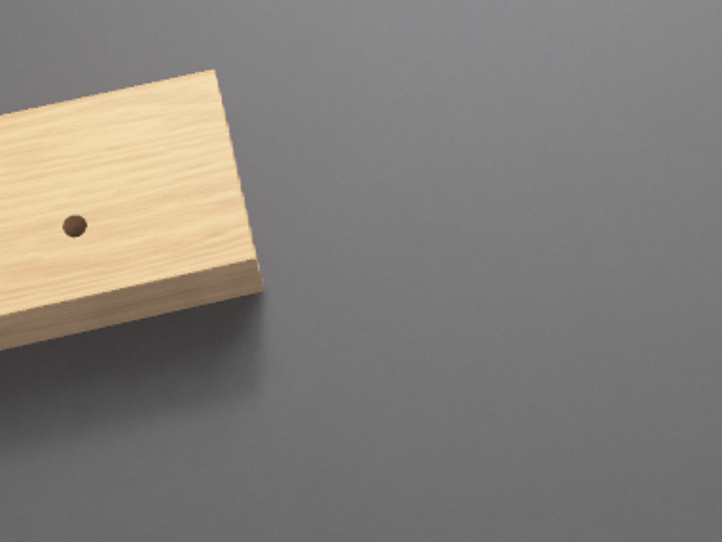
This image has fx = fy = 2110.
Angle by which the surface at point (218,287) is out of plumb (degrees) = 0
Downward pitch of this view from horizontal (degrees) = 71
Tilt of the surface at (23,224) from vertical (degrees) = 90
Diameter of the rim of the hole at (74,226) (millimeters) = 10
